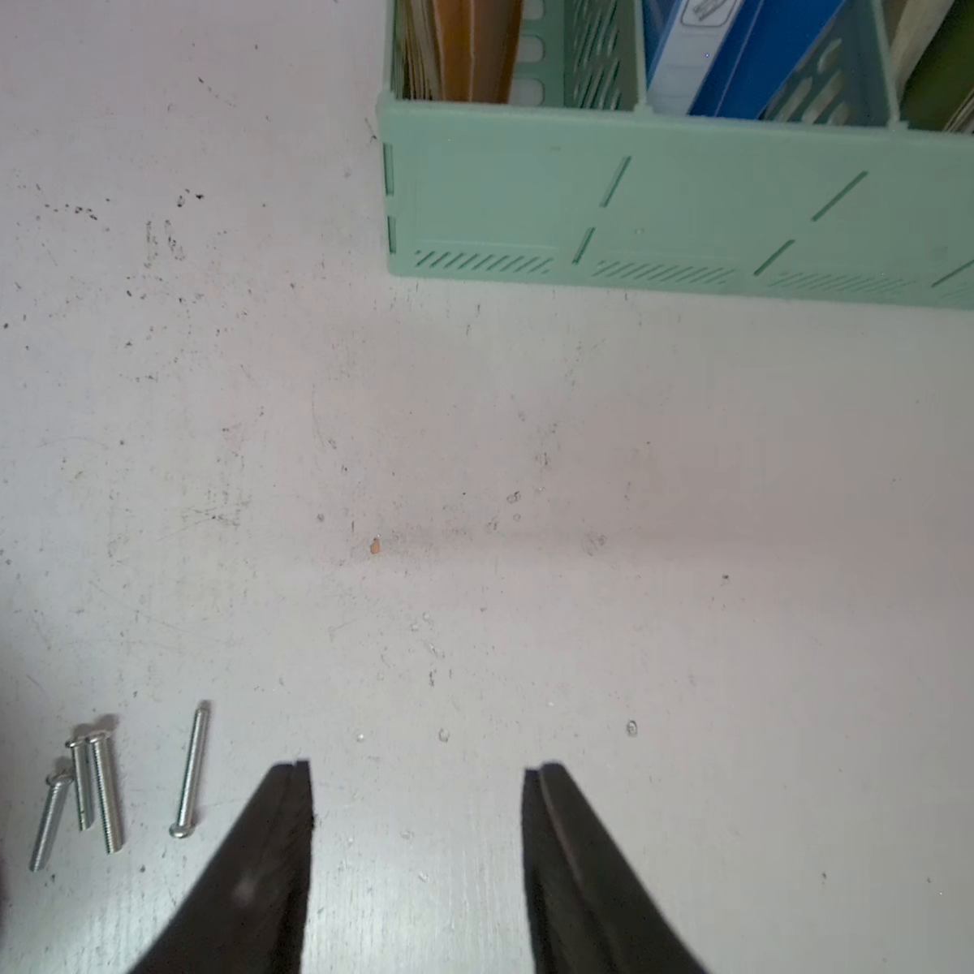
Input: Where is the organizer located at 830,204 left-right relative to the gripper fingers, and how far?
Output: 14.5 centimetres to the right to line up with the organizer located at 830,204.
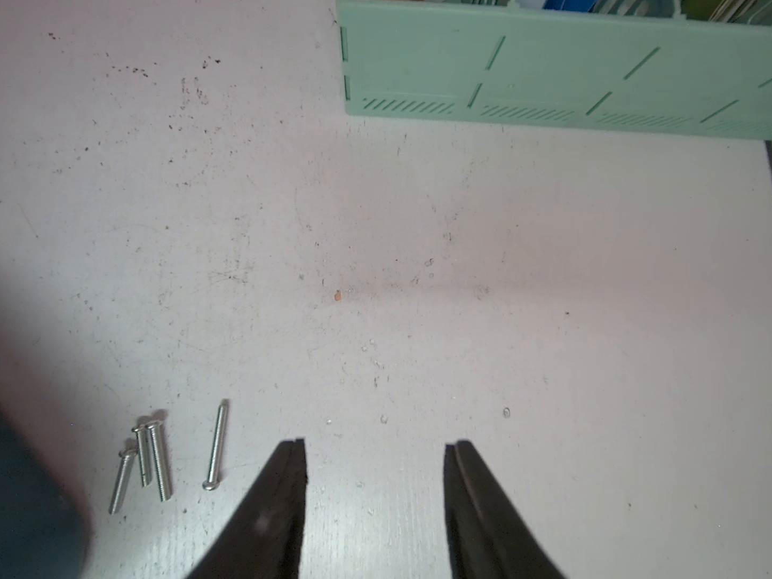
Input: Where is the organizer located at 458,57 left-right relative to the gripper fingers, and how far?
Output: 4.0 centimetres to the right to line up with the organizer located at 458,57.
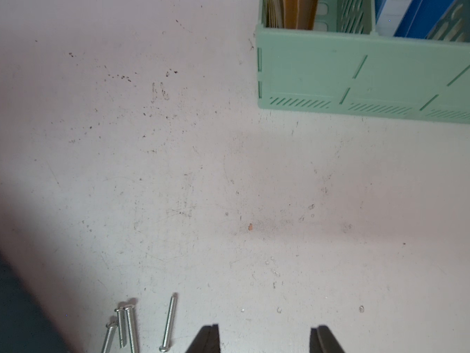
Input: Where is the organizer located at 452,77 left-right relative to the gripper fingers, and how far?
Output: 14.7 centimetres to the right to line up with the organizer located at 452,77.
